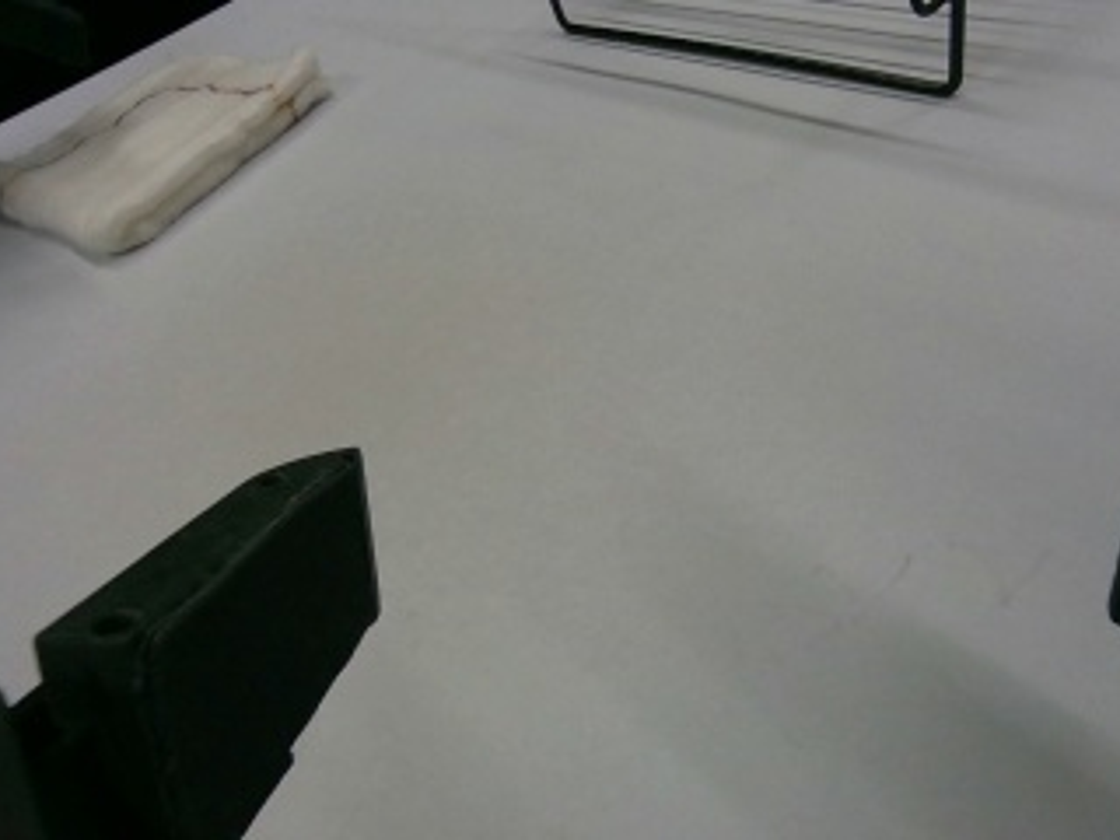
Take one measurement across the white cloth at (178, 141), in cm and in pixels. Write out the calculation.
Real size ~ 15.1 cm
Endpoints: (26, 224), (315, 68)
Apparent size = sqrt((315 - 26)**2 + (224 - 68)**2) = 328 px
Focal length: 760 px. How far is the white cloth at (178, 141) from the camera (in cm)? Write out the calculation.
Depth = focal length * real size / apparent size = 760 * 15.1 / 328 = 35.0 cm
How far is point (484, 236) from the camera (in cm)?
26.0
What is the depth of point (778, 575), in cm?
15.3
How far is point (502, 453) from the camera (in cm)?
19.4
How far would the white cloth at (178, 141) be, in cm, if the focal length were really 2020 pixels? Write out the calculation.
Depth = focal length * real size / apparent size = 2020 * 15.1 / 328 = 93.0 cm
